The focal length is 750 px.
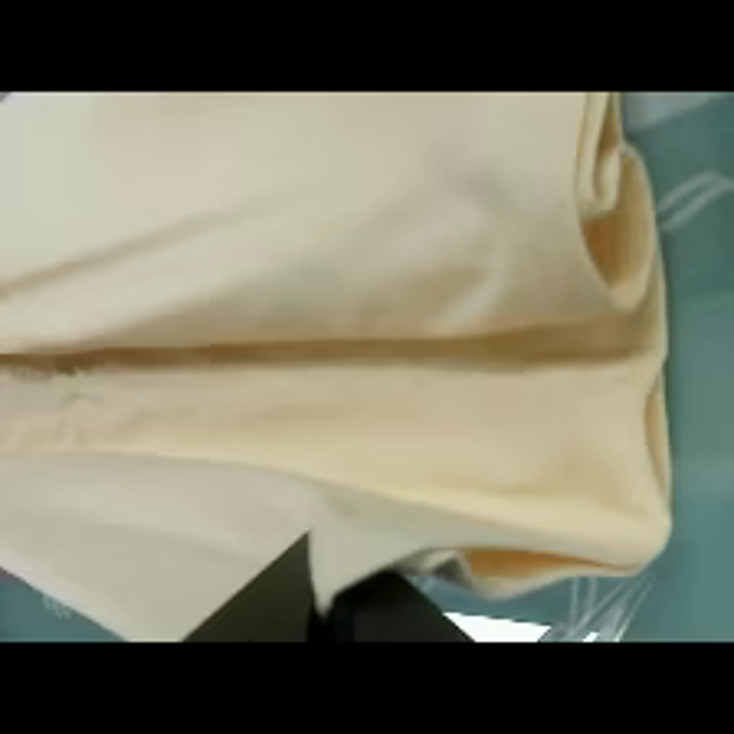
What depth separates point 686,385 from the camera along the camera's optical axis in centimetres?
19.8

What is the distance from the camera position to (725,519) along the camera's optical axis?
0.662ft

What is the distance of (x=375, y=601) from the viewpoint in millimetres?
149

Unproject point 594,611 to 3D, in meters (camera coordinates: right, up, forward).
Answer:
(0.089, -0.065, 0.242)

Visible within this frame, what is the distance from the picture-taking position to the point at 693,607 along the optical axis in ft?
0.711

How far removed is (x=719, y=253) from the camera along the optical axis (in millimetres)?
181

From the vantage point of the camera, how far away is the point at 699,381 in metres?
0.195

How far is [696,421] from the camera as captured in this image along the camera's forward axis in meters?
0.199

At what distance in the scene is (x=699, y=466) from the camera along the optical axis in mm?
202

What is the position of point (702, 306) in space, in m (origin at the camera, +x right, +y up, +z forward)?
(0.096, 0.025, 0.188)

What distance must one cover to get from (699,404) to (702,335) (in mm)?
19

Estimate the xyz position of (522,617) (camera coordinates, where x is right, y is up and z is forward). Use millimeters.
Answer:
(72, -74, 264)

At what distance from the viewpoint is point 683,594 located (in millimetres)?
218
